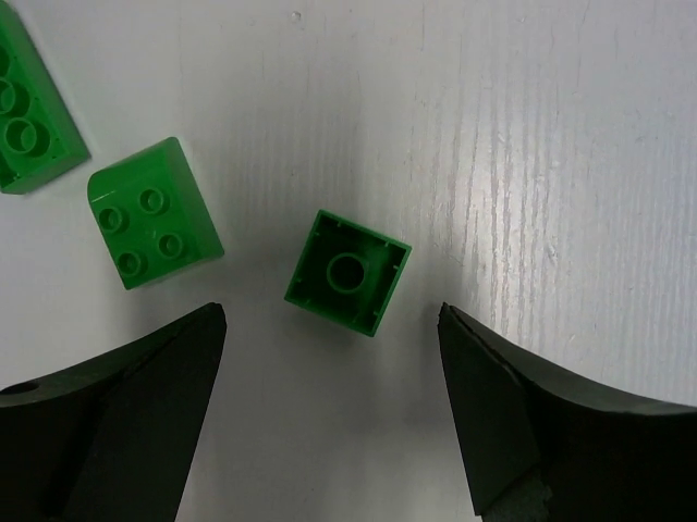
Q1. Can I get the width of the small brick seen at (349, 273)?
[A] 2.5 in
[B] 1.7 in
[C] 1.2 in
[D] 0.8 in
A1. C

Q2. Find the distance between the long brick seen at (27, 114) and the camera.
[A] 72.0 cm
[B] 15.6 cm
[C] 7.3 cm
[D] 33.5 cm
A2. B

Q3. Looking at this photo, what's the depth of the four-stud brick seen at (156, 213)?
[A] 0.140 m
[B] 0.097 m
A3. A

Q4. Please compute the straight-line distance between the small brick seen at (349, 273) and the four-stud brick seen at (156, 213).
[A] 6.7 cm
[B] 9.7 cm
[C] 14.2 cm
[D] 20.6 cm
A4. A

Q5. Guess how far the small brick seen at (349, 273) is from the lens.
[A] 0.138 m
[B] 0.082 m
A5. A

